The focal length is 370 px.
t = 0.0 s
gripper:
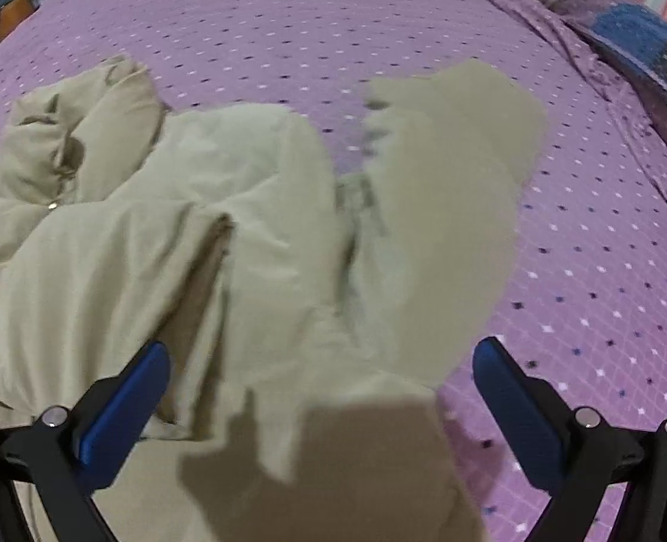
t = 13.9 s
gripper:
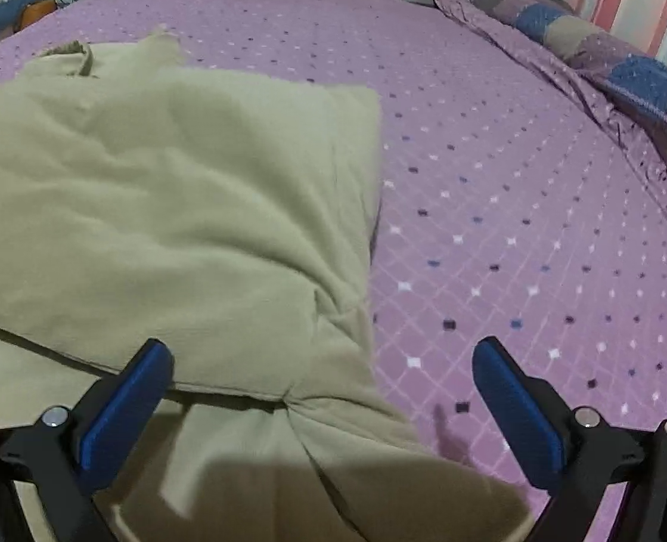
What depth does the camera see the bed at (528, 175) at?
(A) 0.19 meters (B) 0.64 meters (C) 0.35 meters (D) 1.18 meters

C

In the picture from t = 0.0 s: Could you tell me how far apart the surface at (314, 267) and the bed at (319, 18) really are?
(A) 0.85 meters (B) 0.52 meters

B

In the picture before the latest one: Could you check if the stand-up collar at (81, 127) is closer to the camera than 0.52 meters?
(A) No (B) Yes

B

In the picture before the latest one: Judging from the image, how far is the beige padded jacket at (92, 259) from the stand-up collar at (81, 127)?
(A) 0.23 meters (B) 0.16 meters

B

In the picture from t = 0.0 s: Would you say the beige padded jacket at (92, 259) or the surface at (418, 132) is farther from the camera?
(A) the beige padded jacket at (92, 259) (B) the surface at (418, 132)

B

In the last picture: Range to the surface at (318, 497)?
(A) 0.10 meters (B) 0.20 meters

A

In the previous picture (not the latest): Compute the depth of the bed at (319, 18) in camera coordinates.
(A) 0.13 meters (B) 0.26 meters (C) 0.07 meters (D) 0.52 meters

D

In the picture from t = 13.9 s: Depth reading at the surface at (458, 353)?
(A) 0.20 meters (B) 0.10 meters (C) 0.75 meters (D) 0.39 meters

A

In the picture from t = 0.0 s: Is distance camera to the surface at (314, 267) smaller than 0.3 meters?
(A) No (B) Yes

B

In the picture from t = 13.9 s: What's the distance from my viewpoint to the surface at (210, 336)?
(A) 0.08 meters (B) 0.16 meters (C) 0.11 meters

C

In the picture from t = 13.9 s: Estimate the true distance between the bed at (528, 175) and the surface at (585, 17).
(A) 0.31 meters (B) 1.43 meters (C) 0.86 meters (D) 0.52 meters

B

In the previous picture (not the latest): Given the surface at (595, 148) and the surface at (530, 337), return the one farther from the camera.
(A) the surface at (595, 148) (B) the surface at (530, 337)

A

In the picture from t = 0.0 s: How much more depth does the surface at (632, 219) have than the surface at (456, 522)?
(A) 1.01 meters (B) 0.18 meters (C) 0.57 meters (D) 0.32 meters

B

